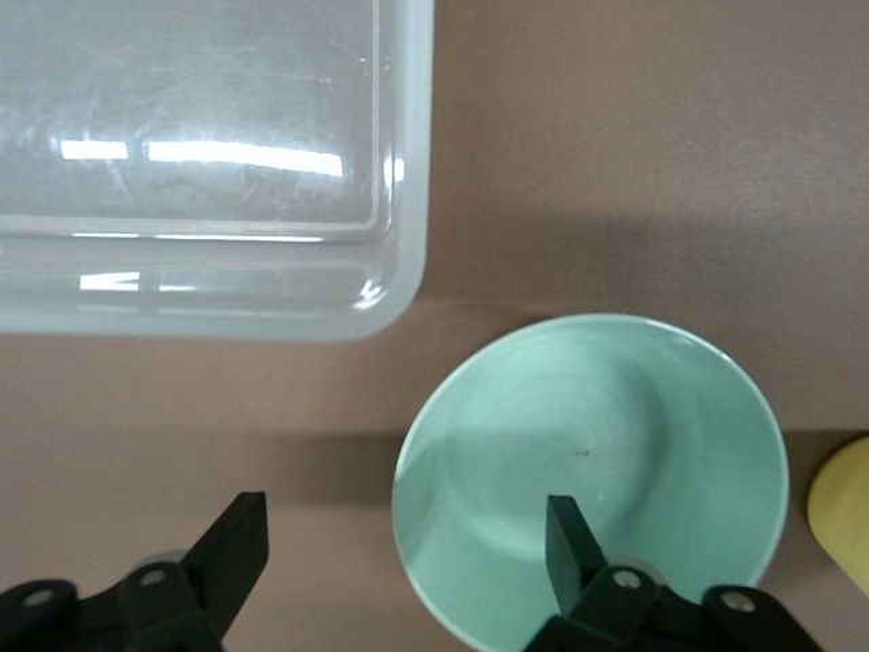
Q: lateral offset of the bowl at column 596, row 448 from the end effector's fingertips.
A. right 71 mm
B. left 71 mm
A. right 71 mm
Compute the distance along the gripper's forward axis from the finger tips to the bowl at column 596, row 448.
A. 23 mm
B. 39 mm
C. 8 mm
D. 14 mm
B. 39 mm
